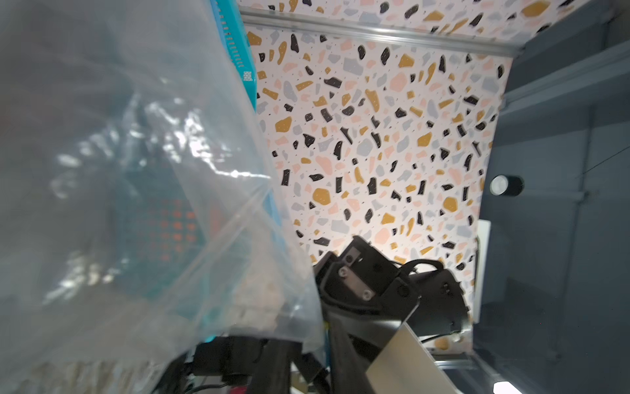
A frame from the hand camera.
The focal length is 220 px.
Q: Find the distance between the spot at pixel (387, 143) and the spot at pixel (296, 118). Answer in centimetres.
A: 31.3 centimetres.
Q: Camera distance of the spot at pixel (467, 311) (centimetres)?
A: 20.2 centimetres.
Q: Along the viewing direction, how far away is the spot at pixel (387, 143) (centimetres)?
A: 74.3 centimetres.
Q: Camera-to-spot at pixel (90, 381) range (centimetres)?
A: 20.7 centimetres.
Q: Looking at this photo, what's the depth of the spot at pixel (448, 144) (centimetres)?
A: 76.3 centimetres.
Q: please estimate depth for the spot at pixel (260, 65)
Answer in centimetres.
A: 67.5 centimetres.
Q: Tell me the distance from the viewpoint to the spot at pixel (307, 77). Answer in centimetres.
A: 69.1 centimetres.
Q: Report the depth value at the spot at pixel (296, 118). Answer in centimetres.
A: 70.5 centimetres.
